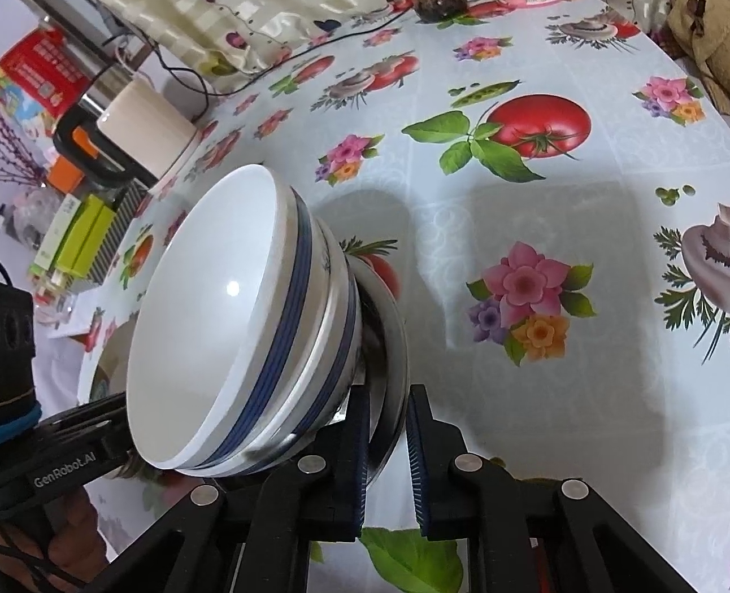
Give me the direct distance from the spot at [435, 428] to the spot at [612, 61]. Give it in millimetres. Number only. 283
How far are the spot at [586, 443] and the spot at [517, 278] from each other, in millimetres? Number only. 78
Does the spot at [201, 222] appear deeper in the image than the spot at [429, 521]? yes
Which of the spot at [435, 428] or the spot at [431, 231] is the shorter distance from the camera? spot at [435, 428]
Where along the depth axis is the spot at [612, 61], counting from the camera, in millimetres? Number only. 167
